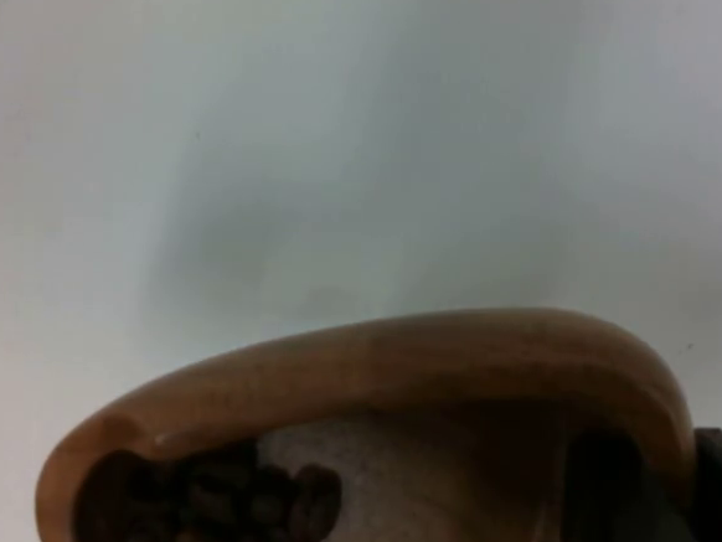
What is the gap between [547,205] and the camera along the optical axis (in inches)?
7.64

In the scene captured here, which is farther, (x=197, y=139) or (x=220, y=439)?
(x=197, y=139)

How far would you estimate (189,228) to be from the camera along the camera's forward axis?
191 mm

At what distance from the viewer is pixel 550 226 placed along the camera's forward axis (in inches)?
7.65

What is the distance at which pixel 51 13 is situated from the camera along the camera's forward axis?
0.189 meters

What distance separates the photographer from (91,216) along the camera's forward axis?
190 millimetres

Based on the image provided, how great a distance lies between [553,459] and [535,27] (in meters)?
0.118

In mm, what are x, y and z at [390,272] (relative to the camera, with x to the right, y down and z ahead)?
(7, 0, 193)

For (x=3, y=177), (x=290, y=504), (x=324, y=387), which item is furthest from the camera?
(x=3, y=177)

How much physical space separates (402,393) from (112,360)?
0.111 meters

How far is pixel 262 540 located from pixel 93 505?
1.07 inches

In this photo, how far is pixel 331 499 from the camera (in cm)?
12.7

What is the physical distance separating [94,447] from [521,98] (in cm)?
13.4

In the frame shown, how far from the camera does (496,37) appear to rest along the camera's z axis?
0.193 metres

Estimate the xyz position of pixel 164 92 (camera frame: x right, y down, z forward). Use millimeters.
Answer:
(-49, -45, 190)

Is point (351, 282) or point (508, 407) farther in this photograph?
point (351, 282)

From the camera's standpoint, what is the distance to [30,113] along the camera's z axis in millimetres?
189

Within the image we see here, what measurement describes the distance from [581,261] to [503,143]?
0.036 metres

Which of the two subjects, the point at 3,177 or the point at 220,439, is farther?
the point at 3,177

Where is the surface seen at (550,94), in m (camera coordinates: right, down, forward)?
(0.048, -0.045, 0.194)

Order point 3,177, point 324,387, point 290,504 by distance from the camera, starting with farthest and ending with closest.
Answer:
point 3,177
point 290,504
point 324,387

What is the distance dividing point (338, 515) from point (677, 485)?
54mm

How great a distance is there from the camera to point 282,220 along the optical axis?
192 millimetres
